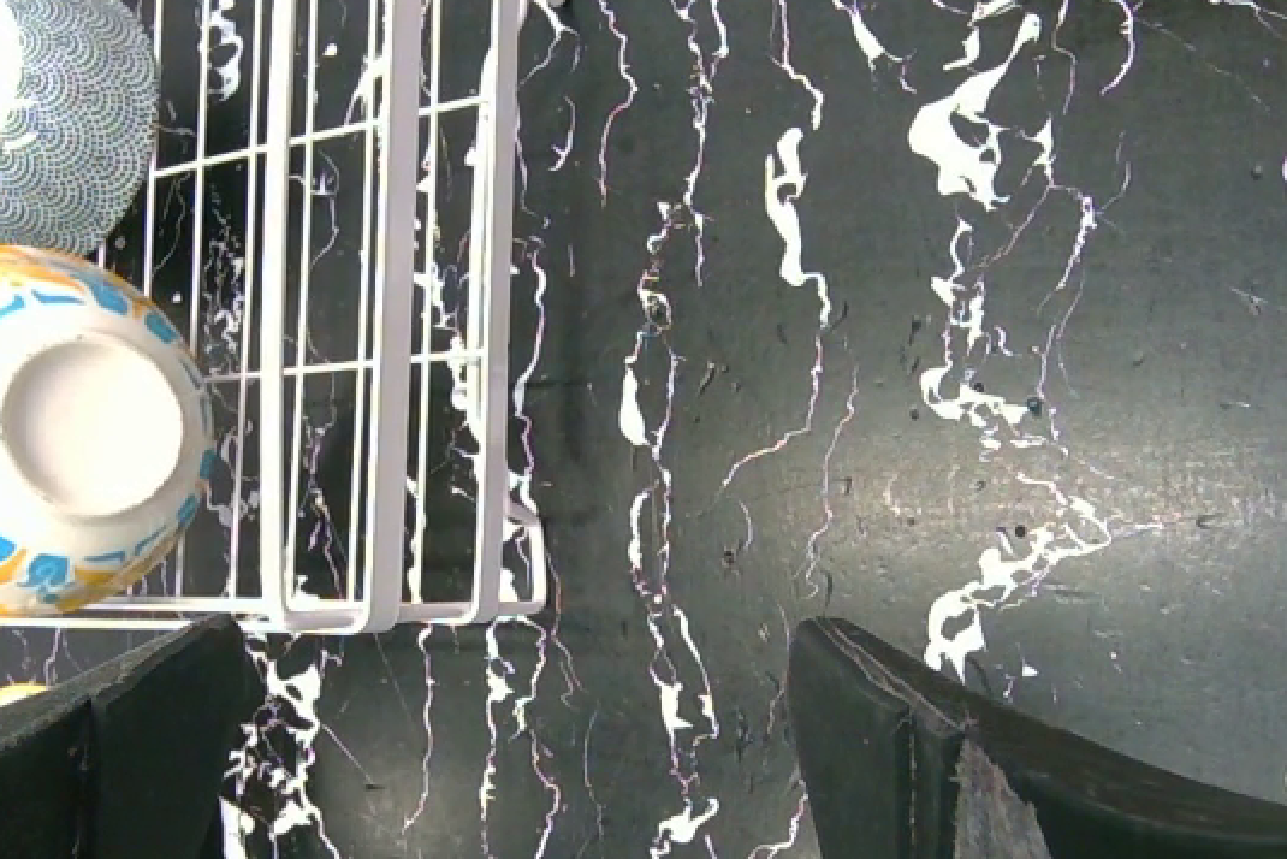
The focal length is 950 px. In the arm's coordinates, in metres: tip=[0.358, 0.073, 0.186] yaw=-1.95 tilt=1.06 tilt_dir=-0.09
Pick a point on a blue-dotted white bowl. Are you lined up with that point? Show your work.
Blue-dotted white bowl: pixel (22, 467)
Going straight down, the gripper lands at: (771, 630)
Offset right in the image ~ -0.181 m
Offset up in the image ~ 0.045 m
Image right, in the arm's axes = (cos(yaw), sin(yaw)) = (cos(-1.95), sin(-1.95)) = (-0.370, -0.929)
Image up, in the arm's axes = (-sin(yaw), cos(yaw)) = (0.929, -0.370)
Move = offset right * image right + offset up * image up = -0.181 * (-0.370, -0.929) + 0.045 * (0.929, -0.370) = (0.109, 0.151) m
Goal = tip + move = (0.358, 0.073) + (0.109, 0.151) = (0.467, 0.224) m
Length of the move = sqrt(0.109**2 + 0.151**2) = 0.186 m
Lined up (within 0.02 m)? 0.186 >= 0.02, so no
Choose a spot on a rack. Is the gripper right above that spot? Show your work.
Rack: pixel (321, 217)
Going straight down, the gripper lands at: (771, 630)
Offset right in the image ~ -0.179 m
Offset up in the image ~ 0.169 m
Image right, in the arm's axes = (cos(yaw), sin(yaw)) = (cos(-1.95), sin(-1.95)) = (-0.370, -0.929)
Image up, in the arm's axes = (-sin(yaw), cos(yaw)) = (0.929, -0.370)
Move = offset right * image right + offset up * image up = -0.179 * (-0.370, -0.929) + 0.169 * (0.929, -0.370) = (0.223, 0.104) m
Goal = tip + move = (0.358, 0.073) + (0.223, 0.104) = (0.581, 0.177) m
Length of the move = sqrt(0.223**2 + 0.104**2) = 0.246 m
Lined up (within 0.02 m)? 0.246 >= 0.02, so no
